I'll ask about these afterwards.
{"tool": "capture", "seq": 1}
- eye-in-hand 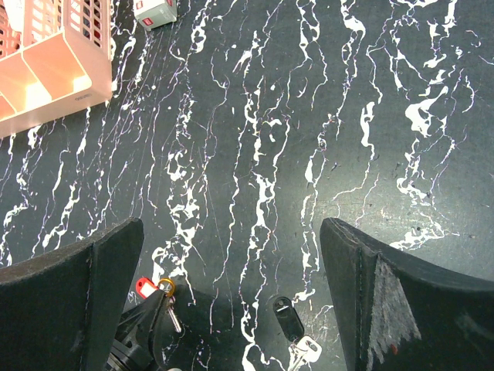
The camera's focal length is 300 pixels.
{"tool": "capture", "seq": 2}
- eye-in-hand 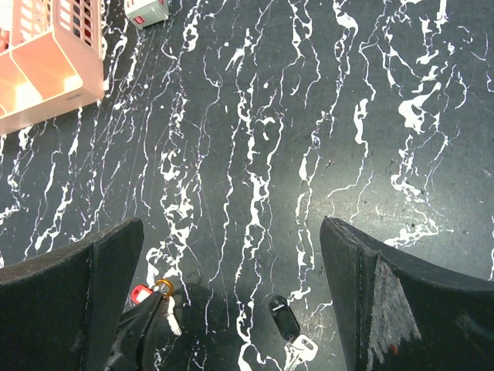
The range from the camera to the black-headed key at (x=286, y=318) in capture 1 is 0.334 meters.
